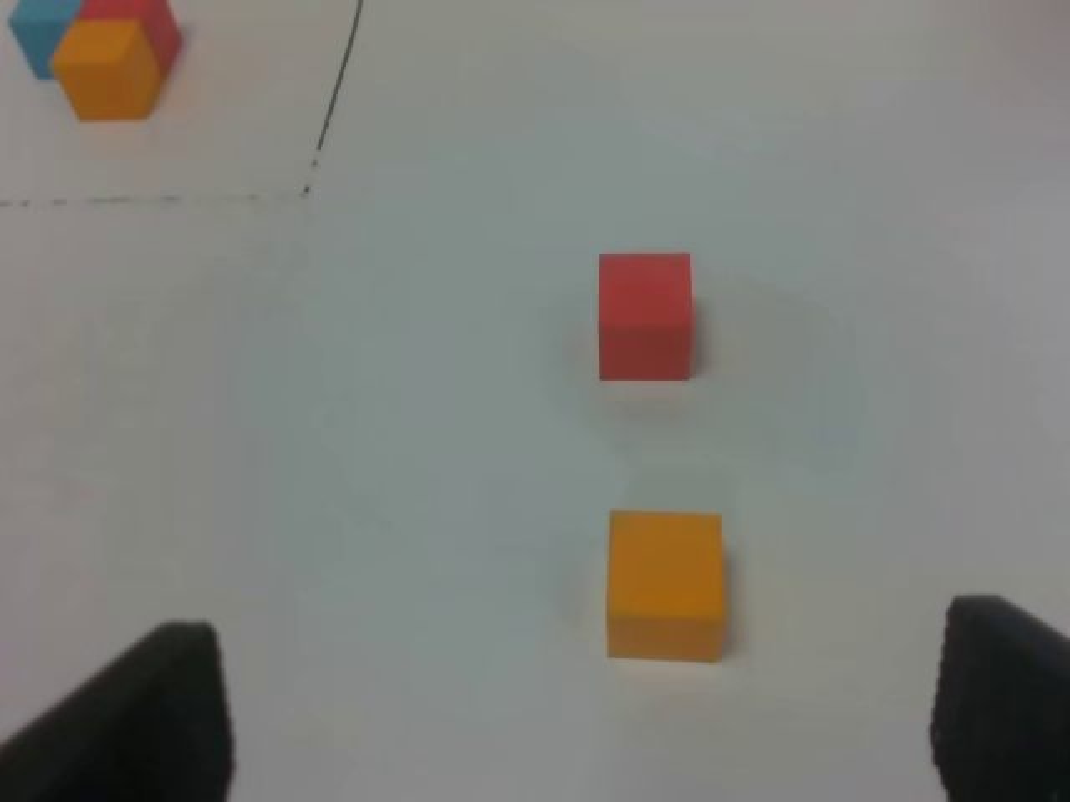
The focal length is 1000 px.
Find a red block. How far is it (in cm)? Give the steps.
Location: (644, 288)
Opposite edges: (646, 254), (646, 380)
Size in the image = 380 - 254 = 126 px
Physical size ≈ 5.4 cm
Distance from the camera = focal length * physical size / size in the image = 1000 * 5.4 / 126 = 42.9 cm
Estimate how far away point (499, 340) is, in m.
0.467
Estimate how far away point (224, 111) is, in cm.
58.7
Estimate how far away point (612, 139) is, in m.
0.551
